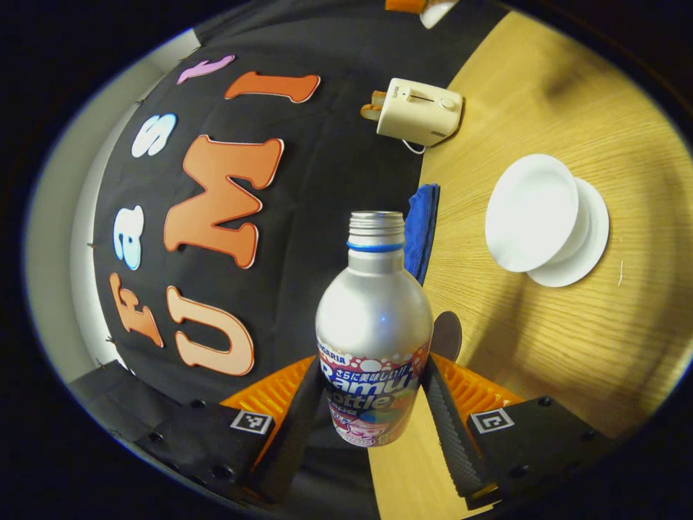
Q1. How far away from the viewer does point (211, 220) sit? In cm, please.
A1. 50.7

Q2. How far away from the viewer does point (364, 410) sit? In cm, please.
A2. 9.8

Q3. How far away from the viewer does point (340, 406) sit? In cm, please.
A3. 10.5

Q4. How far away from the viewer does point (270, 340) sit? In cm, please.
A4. 54.0

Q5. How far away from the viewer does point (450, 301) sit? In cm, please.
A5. 27.6

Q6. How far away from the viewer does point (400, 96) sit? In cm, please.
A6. 34.1

